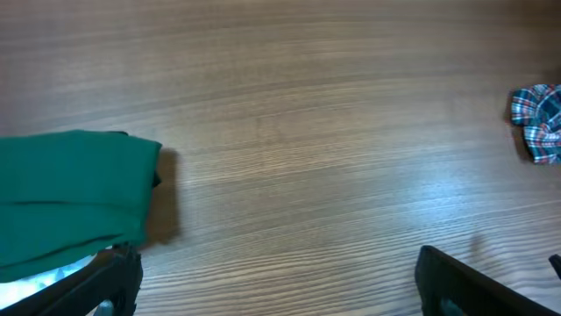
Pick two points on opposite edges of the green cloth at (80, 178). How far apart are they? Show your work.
Physical size ≈ 16.0 cm
Endpoints: (80, 131), (80, 258)
Size in the image = 258 − 131 = 127 px
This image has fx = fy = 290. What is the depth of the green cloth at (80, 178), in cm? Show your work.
Distance from the camera = focal length × physical size ÷ size in the image = 290 × 16.0 ÷ 127 = 36.5 cm
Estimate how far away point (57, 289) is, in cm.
6.5
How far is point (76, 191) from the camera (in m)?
0.33
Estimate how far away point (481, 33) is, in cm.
60.0
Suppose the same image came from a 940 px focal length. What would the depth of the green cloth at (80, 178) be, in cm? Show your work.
Distance from the camera = focal length × physical size ÷ size in the image = 940 × 16.0 ÷ 127 = 118.4 cm
